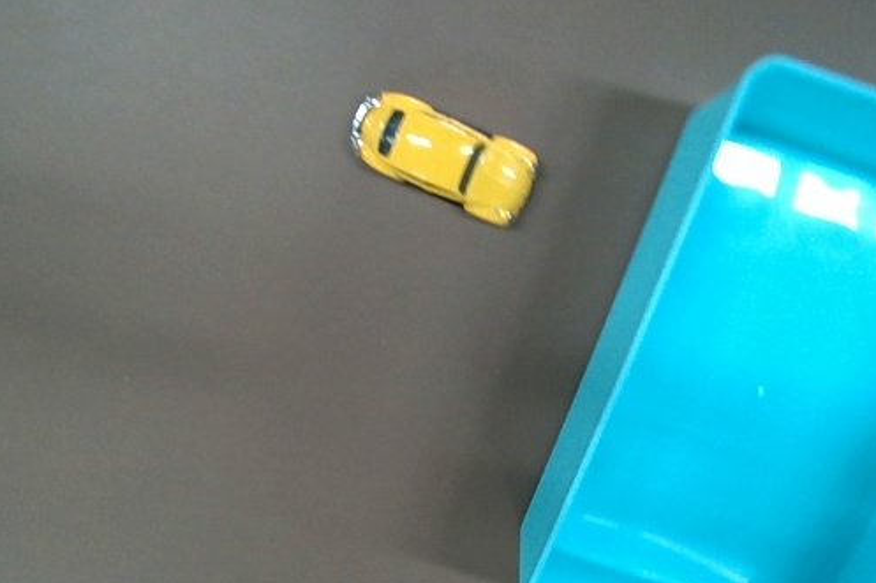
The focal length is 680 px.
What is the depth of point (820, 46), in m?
0.39
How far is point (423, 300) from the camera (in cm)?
43.8
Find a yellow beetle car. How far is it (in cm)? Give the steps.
Pixel: (423, 148)
Edge pixels: (355, 118), (529, 194)
Size in pixels = √((529 − 355)² + (194 − 118)²) = 190 px
Real size ≈ 11.3 cm
Depth = focal length × real size ÷ size in pixels = 680 × 11.3 ÷ 190 = 40.4 cm
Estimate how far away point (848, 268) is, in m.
0.41
